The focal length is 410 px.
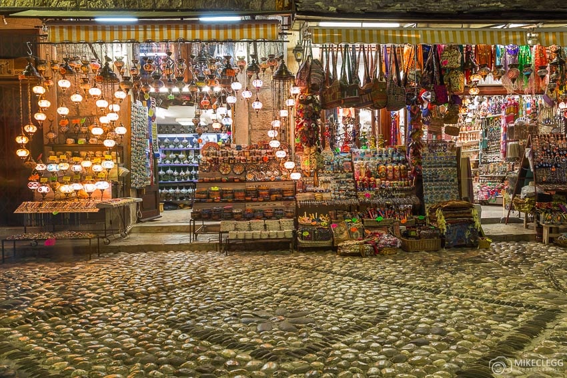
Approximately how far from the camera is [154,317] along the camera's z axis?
4.28 m

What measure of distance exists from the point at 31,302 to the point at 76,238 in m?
2.66

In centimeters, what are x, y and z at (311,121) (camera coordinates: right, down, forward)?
(56, -137, 827)

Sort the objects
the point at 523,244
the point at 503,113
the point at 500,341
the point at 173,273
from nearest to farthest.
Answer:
the point at 500,341 < the point at 173,273 < the point at 523,244 < the point at 503,113

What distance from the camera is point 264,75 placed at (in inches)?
410

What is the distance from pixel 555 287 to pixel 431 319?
84.4 inches

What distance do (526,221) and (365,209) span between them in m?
3.98

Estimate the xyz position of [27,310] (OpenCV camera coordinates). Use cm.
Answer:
(-286, 135, 452)

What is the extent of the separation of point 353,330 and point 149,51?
9741 millimetres

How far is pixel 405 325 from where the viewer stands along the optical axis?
3.89m

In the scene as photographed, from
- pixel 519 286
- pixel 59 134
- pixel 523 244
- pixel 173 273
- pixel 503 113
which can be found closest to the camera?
pixel 519 286

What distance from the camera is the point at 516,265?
6.17 metres

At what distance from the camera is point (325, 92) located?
7.67m

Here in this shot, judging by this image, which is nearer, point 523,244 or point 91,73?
point 523,244

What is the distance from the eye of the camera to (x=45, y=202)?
8102mm

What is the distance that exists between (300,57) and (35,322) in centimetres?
514

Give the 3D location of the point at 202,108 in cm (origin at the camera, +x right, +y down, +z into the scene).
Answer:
(-200, -199, 1002)

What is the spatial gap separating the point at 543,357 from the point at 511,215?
333 inches

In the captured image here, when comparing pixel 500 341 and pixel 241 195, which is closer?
pixel 500 341

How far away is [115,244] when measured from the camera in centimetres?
808

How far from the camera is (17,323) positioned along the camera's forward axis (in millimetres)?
4180

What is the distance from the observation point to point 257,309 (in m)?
4.45

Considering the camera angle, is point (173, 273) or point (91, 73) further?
point (91, 73)
